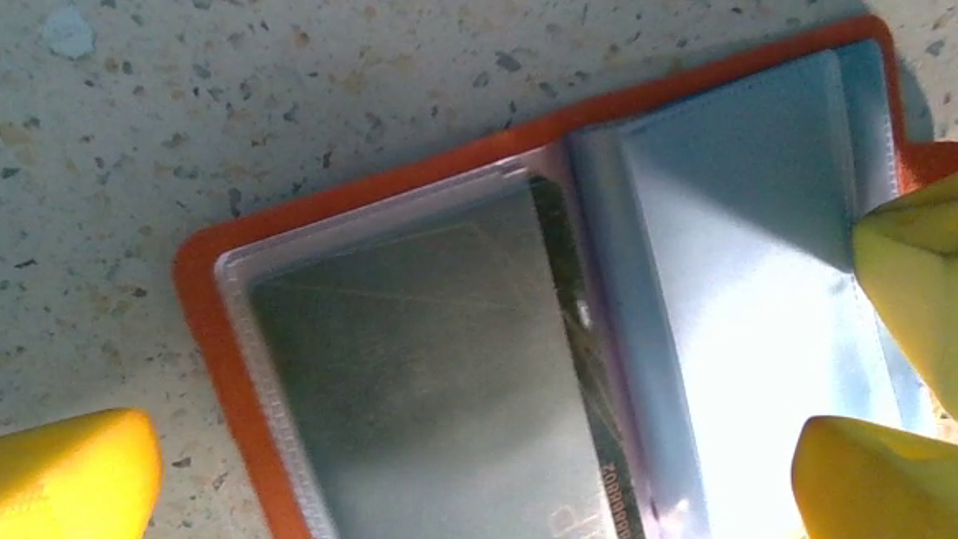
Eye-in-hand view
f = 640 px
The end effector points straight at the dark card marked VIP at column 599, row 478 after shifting 0.02 meters right and 0.03 meters down.
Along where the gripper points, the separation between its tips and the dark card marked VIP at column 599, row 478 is 0.02 meters.
